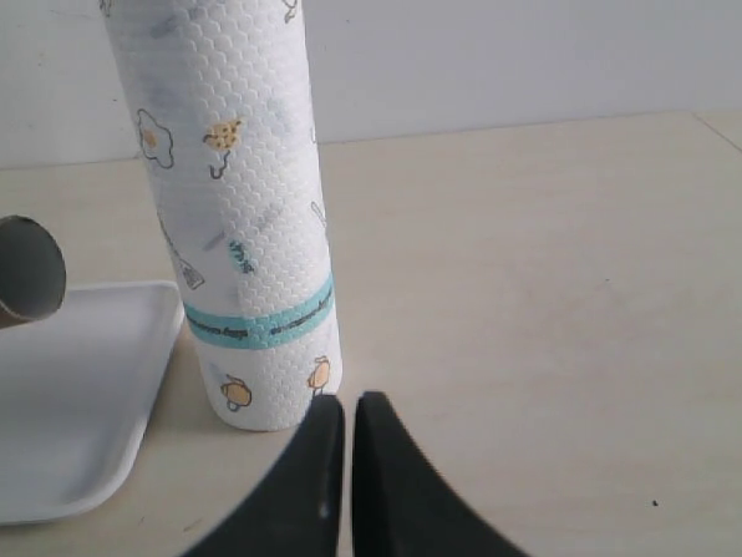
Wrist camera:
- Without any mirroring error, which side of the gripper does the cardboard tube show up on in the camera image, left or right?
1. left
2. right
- 1.
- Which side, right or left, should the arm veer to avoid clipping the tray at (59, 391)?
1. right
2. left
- 1.
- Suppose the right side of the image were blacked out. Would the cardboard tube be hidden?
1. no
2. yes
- 1.
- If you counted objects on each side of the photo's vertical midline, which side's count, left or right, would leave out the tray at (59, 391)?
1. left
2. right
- 2.
